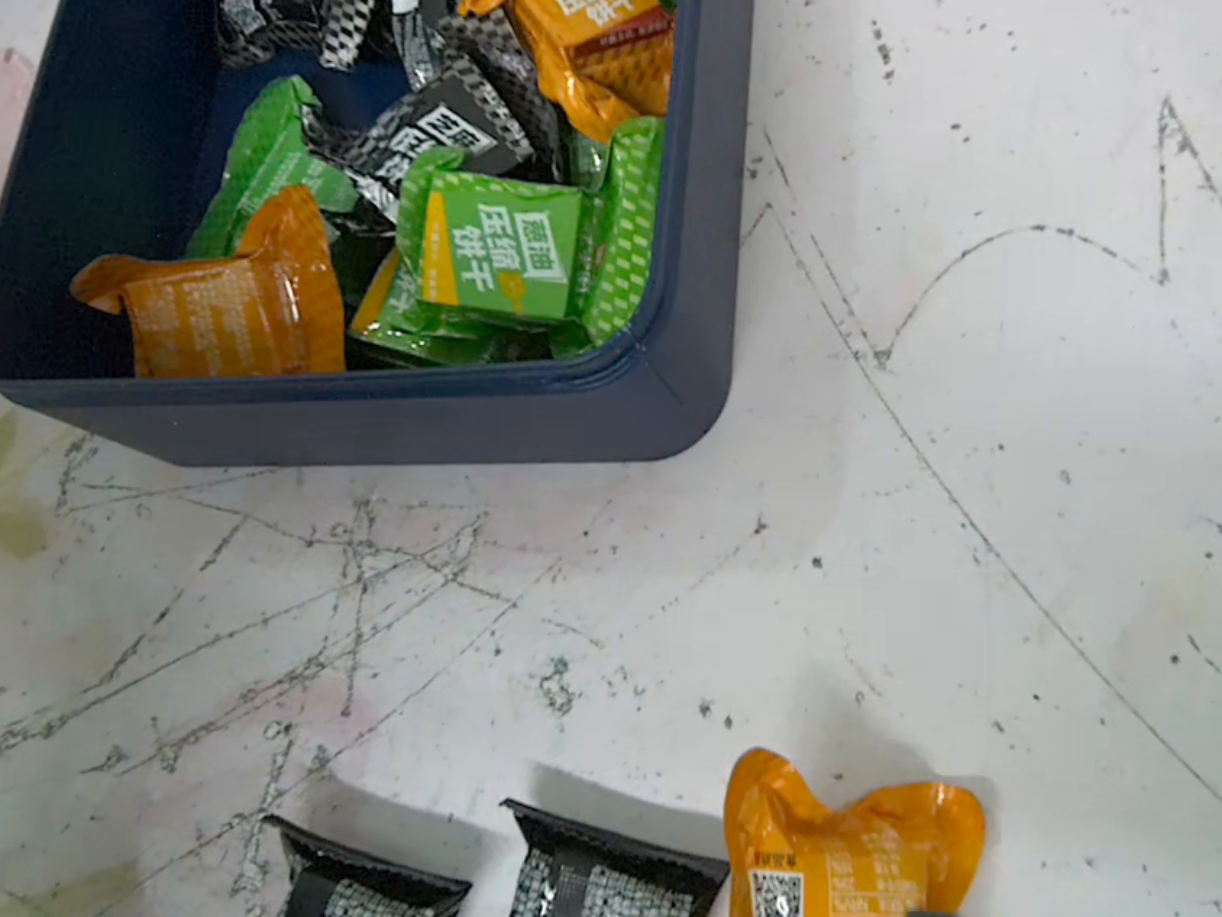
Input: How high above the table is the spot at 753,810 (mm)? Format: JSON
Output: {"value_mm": 30}
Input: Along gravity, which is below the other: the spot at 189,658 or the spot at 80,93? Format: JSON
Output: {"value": "spot at 189,658"}
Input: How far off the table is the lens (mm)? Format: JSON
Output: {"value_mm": 235}
